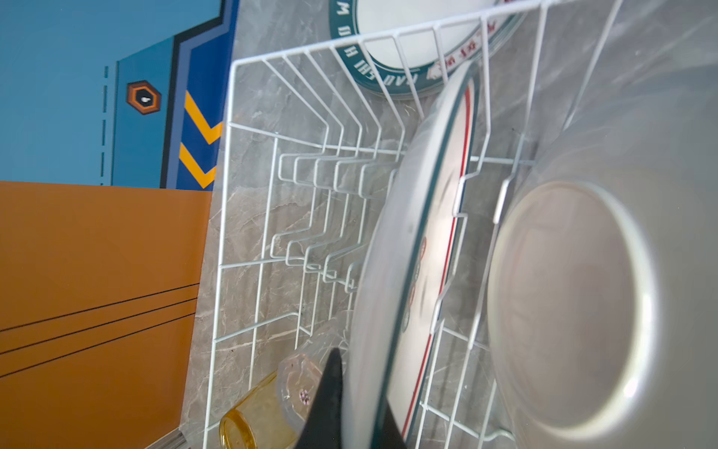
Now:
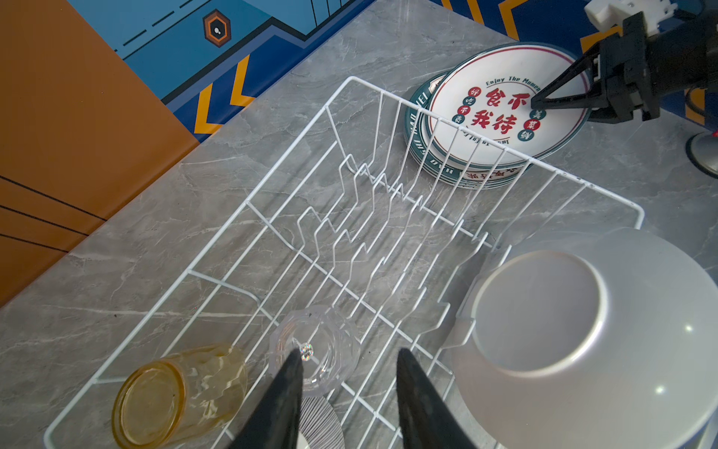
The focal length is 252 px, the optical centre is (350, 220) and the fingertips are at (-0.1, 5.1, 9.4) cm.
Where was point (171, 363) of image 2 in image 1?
[239, 412]
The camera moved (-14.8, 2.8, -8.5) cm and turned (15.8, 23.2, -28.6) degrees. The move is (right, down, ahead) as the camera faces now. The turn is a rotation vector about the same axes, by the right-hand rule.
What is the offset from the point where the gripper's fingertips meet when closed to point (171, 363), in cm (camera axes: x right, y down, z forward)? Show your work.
Match in image 1: (239, 412)
Lens distortion: small
With the camera's turn undone = (239, 412) rotated by (-15.8, -23.2, 28.6) degrees = (-225, 520)
Shift in x = -225 − 171 = -396 px
Pixels from centre = -225 − 350 = -575 px
Depth = (focal length × move right − pixels from centre × move ahead) ÷ shift = (252 × (-14.8) − (-575) × (-8.5)) ÷ (-396) = (-3729.6 − 4887.5) ÷ (-396) = -8617.1 ÷ (-396) = 21.8 cm
Right of the camera ≈ -15.4 cm
Down from the camera ≈ 11.6 cm
From the fingertips = (right, down, depth) − fingertips = (-15.4, 11.6, 21.8) − (-0.1, 5.1, 9.4) = (-15.3, 6.5, 12.4) cm
If I closed now, would that point be between the fingertips? no
